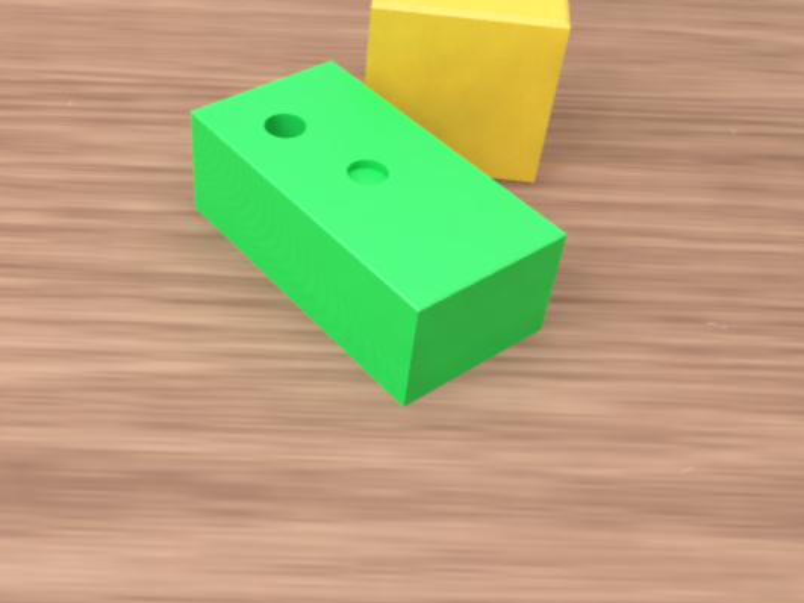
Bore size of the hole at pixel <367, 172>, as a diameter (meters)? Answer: 0.011
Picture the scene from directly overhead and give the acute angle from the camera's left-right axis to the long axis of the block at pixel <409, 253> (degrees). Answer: 50
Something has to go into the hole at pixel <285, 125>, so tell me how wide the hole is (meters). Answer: 0.012
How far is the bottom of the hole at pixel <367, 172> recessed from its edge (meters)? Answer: 0.003
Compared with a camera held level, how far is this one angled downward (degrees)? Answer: 43
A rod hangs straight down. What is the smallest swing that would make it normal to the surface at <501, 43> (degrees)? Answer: 90
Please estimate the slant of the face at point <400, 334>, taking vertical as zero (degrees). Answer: 0
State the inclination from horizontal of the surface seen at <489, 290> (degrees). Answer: 90
